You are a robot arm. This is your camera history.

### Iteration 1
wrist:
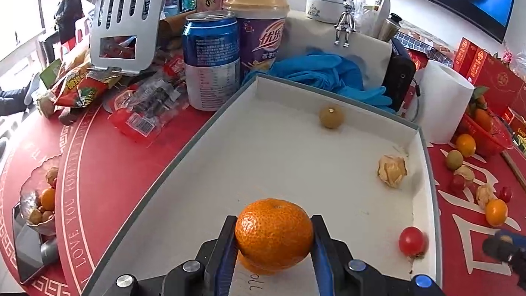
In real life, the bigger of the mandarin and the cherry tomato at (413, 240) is the mandarin.
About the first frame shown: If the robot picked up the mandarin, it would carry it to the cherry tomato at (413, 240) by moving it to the right in the frame.

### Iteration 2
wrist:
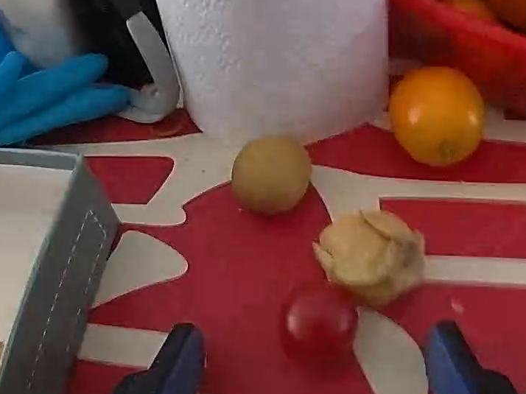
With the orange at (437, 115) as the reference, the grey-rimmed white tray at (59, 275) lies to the left in the picture.
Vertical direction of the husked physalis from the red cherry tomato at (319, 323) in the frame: up
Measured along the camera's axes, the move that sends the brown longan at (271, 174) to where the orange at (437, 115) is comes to 5.3 cm to the right, 2.0 cm up and 0.3 cm forward.
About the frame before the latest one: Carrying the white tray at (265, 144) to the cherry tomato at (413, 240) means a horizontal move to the right in the frame.
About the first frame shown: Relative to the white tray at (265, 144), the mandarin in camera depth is closer.
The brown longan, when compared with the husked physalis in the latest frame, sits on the left.
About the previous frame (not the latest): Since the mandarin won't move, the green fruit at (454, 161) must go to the left in the image to meet it.
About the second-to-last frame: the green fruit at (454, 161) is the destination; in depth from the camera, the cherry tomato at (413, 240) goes farther
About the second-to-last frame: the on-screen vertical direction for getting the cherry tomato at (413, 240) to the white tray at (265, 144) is up
